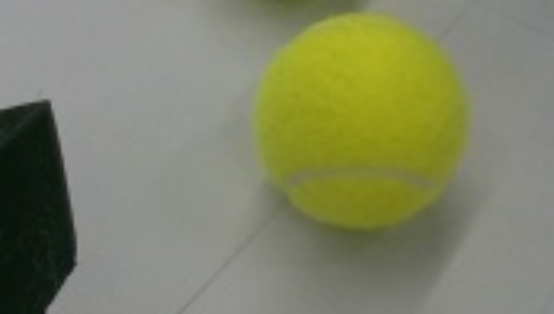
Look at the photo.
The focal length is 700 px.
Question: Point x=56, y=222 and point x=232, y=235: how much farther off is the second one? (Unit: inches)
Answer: Roughly 5.5 inches.

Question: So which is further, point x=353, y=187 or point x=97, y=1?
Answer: Point x=97, y=1.

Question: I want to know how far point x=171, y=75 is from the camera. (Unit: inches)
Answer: Roughly 11.1 inches.

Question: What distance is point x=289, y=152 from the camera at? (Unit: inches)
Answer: Roughly 7.9 inches.

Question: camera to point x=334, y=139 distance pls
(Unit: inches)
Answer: Roughly 7.6 inches.

